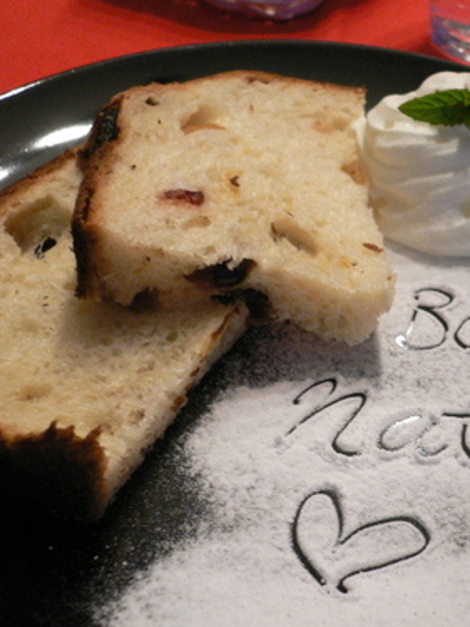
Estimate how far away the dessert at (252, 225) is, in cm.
25.0
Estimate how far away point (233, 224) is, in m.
0.24
